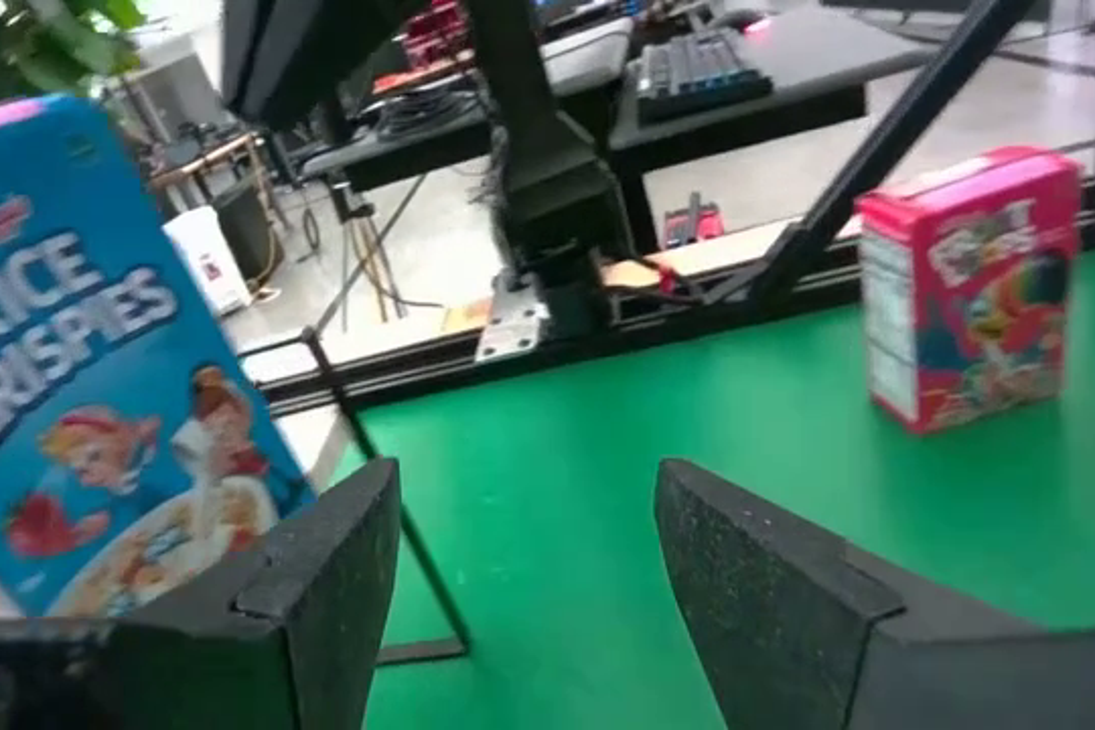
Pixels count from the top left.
How long is the pink-red box at (966, 230), as best you can tell in millimetres? 125
How far from the camera would you say the blue cereal box at (29, 376) is in millimetres? 131
Depth of the pink-red box at (966, 230) from the viewer in millimetres? 284
